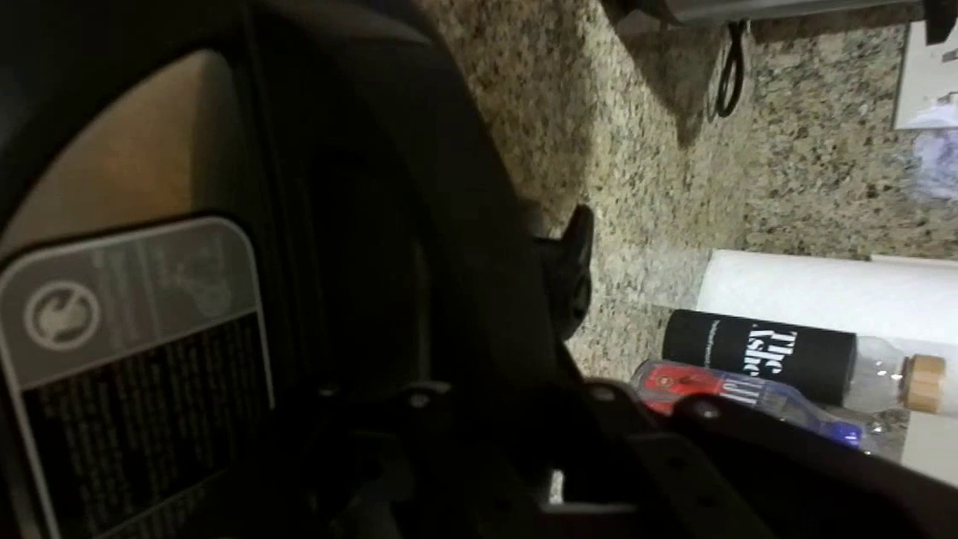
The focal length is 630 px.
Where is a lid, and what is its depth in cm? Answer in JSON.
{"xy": [925, 374], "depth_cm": 53.2}
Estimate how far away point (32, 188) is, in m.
0.110
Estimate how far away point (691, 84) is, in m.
0.583
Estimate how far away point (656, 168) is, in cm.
54.4
